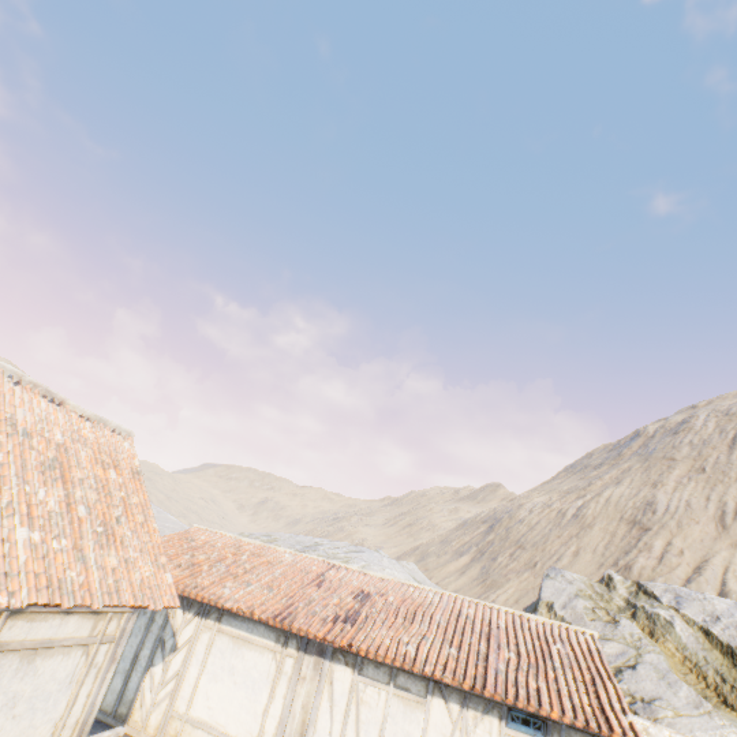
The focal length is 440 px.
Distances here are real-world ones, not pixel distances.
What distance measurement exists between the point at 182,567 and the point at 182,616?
1.14m

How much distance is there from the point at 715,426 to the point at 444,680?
69.6m

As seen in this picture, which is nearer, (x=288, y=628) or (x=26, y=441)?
(x=26, y=441)

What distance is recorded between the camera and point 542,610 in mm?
18571

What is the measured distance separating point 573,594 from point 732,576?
23.9m

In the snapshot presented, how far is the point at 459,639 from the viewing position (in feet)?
31.7

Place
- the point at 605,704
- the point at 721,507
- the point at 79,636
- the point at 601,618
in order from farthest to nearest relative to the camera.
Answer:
the point at 721,507
the point at 601,618
the point at 605,704
the point at 79,636

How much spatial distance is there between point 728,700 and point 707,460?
48.9 m

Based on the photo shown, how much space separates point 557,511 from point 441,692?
54963 mm

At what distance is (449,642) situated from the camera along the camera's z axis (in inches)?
374

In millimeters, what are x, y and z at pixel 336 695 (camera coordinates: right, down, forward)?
(-678, 6840, 9066)

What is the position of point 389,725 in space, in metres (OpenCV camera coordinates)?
(0.41, 7.10, 8.63)

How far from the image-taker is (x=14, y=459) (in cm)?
675

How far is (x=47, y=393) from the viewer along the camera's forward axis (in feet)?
27.7

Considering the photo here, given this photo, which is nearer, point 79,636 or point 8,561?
point 8,561

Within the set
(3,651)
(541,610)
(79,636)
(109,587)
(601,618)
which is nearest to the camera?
(3,651)

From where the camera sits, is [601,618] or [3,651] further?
[601,618]

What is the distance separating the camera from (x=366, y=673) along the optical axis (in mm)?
9132

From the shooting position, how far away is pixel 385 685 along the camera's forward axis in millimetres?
8934

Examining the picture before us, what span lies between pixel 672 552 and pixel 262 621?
41786mm

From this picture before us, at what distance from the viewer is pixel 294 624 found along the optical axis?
9050mm

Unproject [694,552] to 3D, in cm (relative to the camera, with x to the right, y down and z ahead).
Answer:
(2801, 1586, 3789)

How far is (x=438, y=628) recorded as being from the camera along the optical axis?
9.95m
